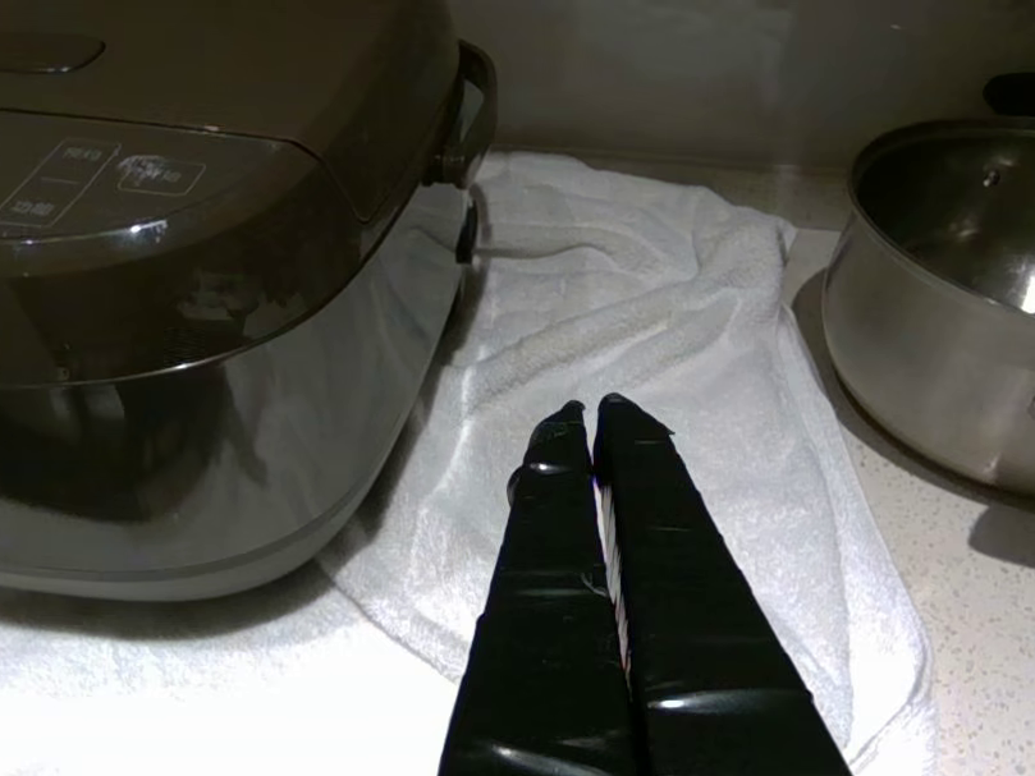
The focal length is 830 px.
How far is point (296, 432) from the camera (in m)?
0.290
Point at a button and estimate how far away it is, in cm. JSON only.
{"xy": [154, 174], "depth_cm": 24.5}
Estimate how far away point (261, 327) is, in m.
0.256
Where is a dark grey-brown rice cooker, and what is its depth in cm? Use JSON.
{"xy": [97, 215], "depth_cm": 23.2}
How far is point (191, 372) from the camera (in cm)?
25.0
